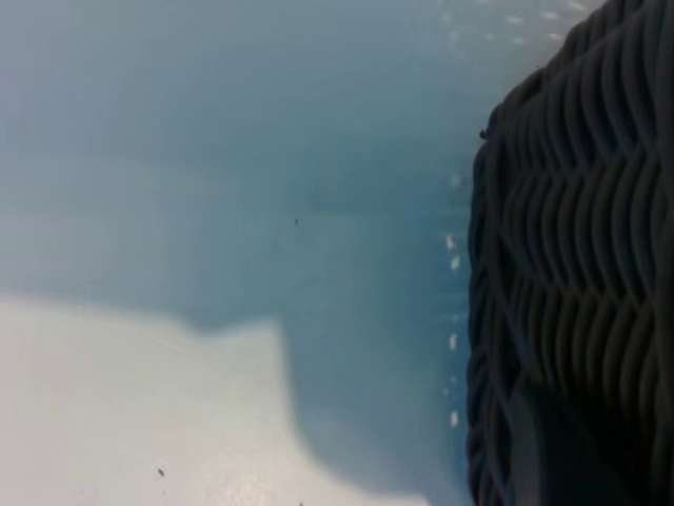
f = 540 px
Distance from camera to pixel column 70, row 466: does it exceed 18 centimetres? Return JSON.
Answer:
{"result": false}
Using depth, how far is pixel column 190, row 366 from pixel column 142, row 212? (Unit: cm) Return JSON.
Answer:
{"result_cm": 4.1}
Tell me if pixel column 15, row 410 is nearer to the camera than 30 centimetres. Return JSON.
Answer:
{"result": true}
